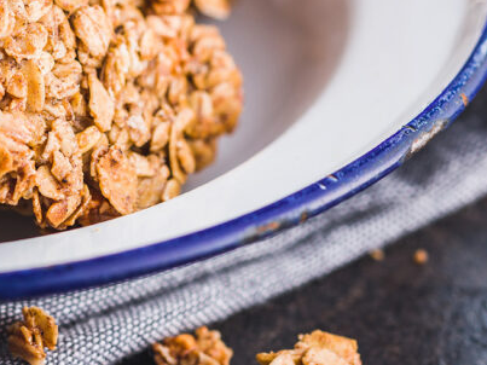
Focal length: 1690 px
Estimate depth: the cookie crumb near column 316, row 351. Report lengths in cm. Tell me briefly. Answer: I'd say 29.3 cm.
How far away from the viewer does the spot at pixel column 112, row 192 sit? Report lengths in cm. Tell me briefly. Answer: 27.7 cm.
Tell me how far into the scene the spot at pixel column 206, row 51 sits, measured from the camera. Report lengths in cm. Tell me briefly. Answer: Depth: 30.7 cm.
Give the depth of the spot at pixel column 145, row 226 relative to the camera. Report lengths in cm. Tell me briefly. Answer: 26.6 cm, roughly.
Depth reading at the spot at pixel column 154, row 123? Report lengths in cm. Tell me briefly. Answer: Depth: 29.1 cm.
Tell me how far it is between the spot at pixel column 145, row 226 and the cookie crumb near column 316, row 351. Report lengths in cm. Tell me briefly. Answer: I get 4.8 cm.
